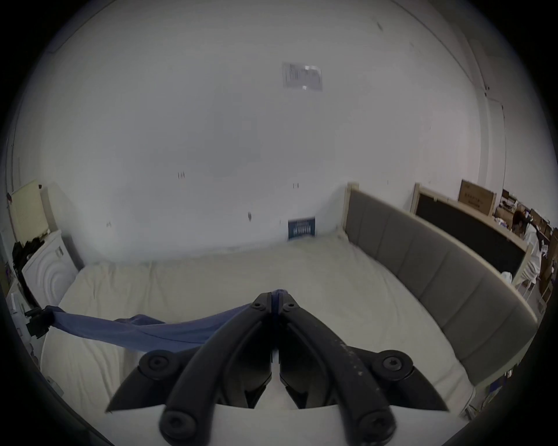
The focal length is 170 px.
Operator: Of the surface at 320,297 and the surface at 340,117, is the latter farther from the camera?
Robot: yes
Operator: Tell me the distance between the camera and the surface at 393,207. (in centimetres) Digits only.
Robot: 60.1
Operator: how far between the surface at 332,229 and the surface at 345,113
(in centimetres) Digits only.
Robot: 75.2
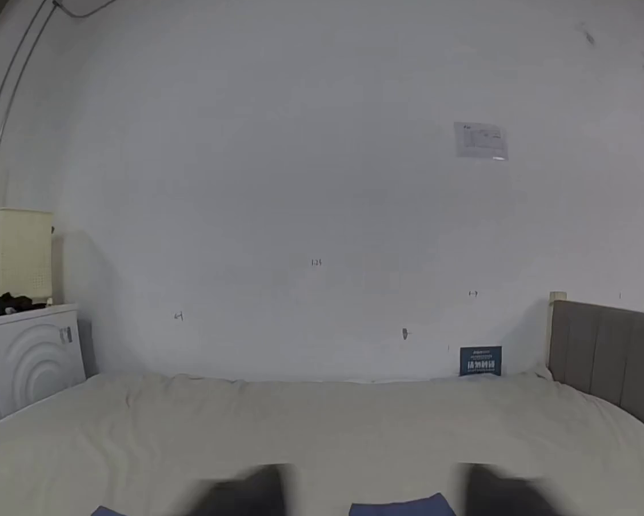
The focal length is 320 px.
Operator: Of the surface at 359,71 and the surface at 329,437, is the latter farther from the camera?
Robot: no
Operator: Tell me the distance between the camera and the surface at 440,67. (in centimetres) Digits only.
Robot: 124.6
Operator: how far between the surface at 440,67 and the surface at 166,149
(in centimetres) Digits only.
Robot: 129.1
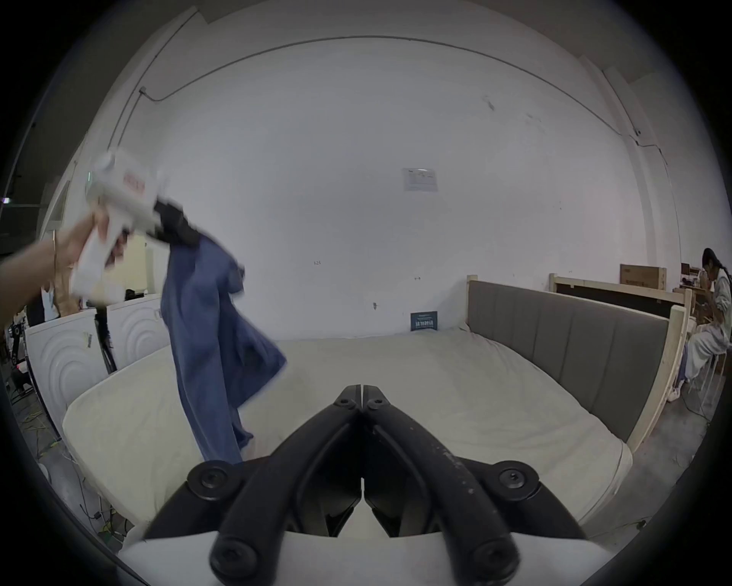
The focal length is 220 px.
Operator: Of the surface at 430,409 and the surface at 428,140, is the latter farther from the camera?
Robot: yes
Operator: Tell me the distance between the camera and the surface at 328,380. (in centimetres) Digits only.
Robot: 76.5
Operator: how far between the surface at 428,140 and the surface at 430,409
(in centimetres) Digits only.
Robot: 153.6
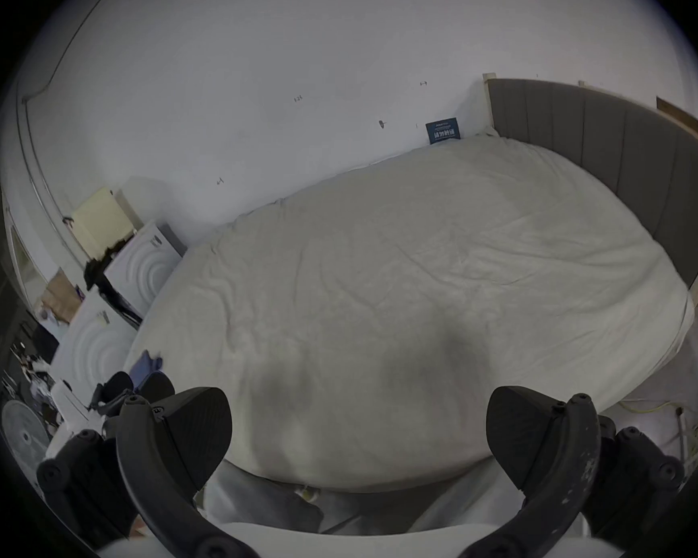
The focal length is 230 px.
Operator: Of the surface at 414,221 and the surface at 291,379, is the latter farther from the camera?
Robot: no
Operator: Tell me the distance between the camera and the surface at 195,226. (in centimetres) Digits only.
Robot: 137.6
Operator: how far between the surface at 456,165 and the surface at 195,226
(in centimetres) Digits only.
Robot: 163.2
